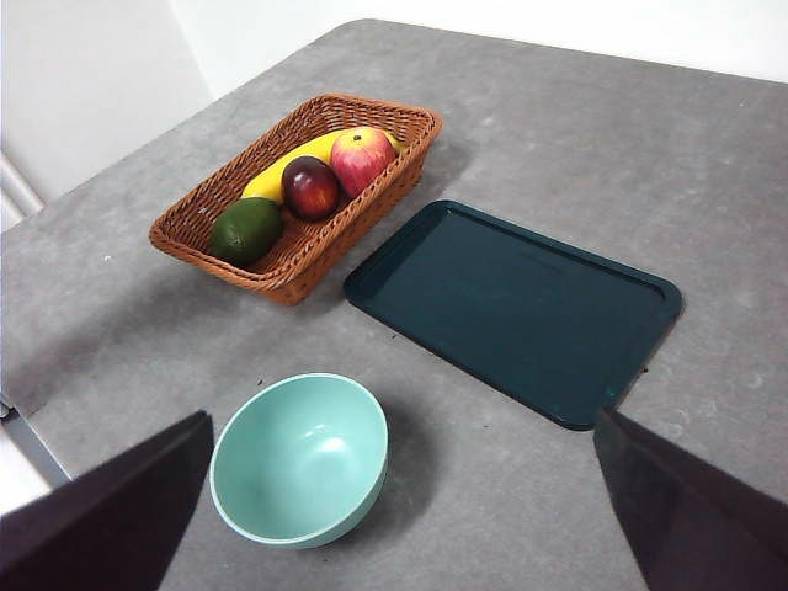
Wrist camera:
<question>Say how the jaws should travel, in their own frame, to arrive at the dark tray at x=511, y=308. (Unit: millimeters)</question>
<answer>Right 93 millimeters, down 114 millimeters and forward 339 millimeters.</answer>
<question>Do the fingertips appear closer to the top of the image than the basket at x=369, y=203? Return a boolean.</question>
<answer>False.</answer>
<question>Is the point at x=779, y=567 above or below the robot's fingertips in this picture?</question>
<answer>Below.</answer>
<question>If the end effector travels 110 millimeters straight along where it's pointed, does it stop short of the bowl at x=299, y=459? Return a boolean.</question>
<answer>True</answer>
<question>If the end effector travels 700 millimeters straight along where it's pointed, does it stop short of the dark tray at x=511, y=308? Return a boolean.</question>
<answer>False</answer>
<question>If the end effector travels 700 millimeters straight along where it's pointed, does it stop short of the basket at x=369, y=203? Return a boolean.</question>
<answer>False</answer>
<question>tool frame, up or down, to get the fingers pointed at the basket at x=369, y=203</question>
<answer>Down.</answer>
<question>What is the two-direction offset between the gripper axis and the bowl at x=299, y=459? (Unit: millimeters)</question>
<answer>Left 77 millimeters and down 190 millimeters.</answer>
